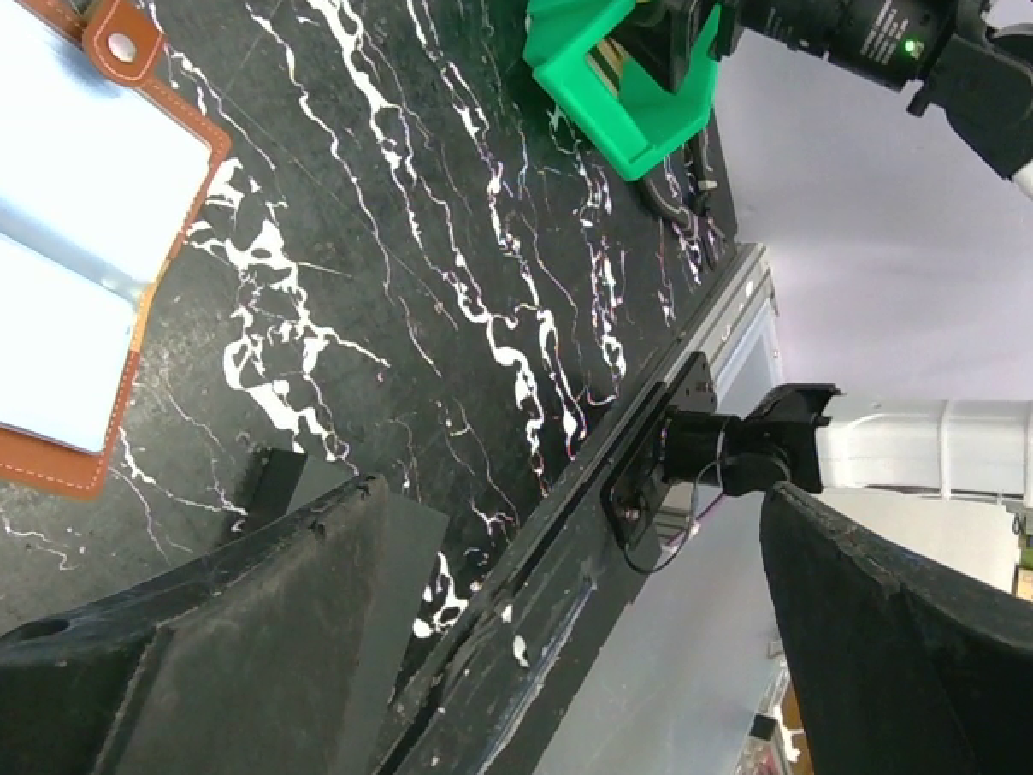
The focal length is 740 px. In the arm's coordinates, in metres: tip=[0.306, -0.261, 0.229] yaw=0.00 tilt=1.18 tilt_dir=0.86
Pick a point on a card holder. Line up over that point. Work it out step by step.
Card holder: at (4, 187)
Going straight down, the gripper lands at: (119, 424)
Gap right in the picture ~ -0.022 m
Gap up in the picture ~ 0.077 m
Picture right, in the arm's axes = (cos(yaw), sin(yaw)) = (cos(0.00), sin(0.00)) = (1.000, 0.000)
Picture up, in the arm's axes = (-sin(yaw), cos(yaw)) = (0.000, 1.000)
Move = gap right * picture right + gap up * picture up = -0.022 * (1.000, 0.000) + 0.077 * (0.000, 1.000) = (-0.022, 0.077) m
Target = tip + move = (0.306, -0.261) + (-0.022, 0.077) = (0.284, -0.184) m
Length of the move = sqrt((-0.022)**2 + 0.077**2) = 0.080 m
Lined up before moving (within 0.02 m)? 0.080 >= 0.02, so no
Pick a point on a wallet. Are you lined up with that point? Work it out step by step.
Wallet: at (43, 163)
Going straight down, the gripper lands at: (119, 424)
Gap right in the picture ~ -0.010 m
Gap up in the picture ~ 0.086 m
Picture right, in the arm's axes = (cos(yaw), sin(yaw)) = (cos(0.00), sin(0.00)) = (1.000, 0.000)
Picture up, in the arm's axes = (-sin(yaw), cos(yaw)) = (0.000, 1.000)
Move = gap right * picture right + gap up * picture up = -0.010 * (1.000, 0.000) + 0.086 * (0.000, 1.000) = (-0.010, 0.086) m
Target = tip + move = (0.306, -0.261) + (-0.010, 0.086) = (0.296, -0.175) m
Length of the move = sqrt((-0.010)**2 + 0.086**2) = 0.087 m
Lined up (within 0.02 m)? 0.087 >= 0.02, so no
